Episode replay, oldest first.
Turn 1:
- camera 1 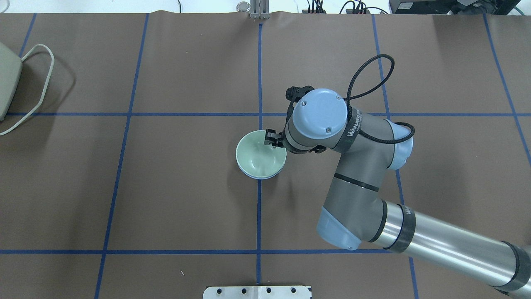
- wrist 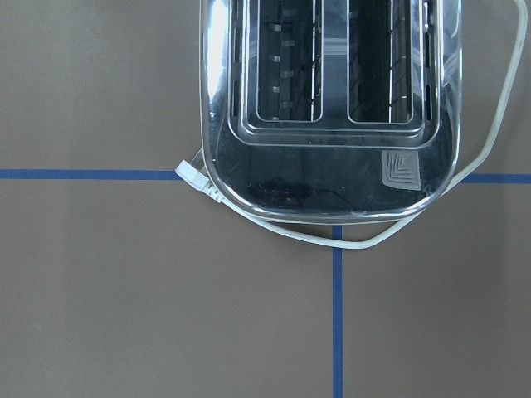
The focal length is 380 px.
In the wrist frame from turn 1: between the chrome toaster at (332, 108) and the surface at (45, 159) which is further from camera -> the surface at (45, 159)
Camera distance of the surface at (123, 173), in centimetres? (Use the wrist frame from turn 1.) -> about 40.3cm
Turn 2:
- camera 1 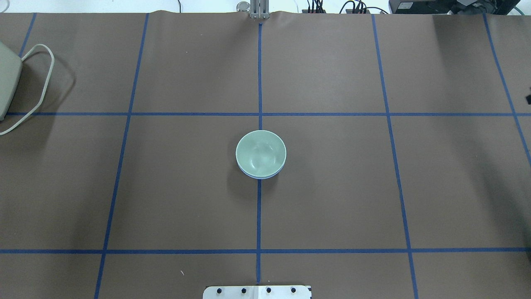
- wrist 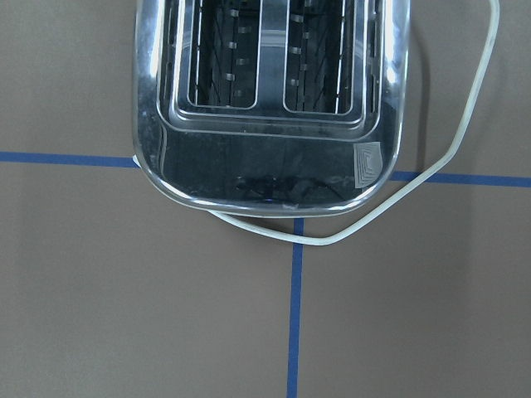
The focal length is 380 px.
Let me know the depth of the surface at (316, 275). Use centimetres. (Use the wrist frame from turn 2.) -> about 39.0cm
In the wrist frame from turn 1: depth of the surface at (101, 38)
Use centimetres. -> about 41.1cm
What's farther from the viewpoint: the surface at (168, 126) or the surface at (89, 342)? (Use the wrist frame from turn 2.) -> the surface at (89, 342)
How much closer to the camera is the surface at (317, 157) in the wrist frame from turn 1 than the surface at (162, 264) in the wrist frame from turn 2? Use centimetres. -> 16.7cm
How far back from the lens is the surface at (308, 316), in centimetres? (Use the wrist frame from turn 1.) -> about 39.6cm
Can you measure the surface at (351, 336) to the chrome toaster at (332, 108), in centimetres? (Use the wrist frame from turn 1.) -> about 26.3cm
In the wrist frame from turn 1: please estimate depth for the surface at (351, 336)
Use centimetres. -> about 39.6cm
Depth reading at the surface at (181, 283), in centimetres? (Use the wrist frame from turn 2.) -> about 38.7cm
